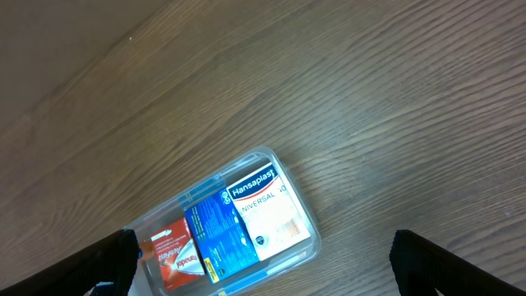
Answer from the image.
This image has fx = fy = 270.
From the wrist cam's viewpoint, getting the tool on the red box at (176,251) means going down.
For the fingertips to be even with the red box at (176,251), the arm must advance 22.2 centimetres.
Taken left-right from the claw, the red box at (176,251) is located 12.7 centimetres left.
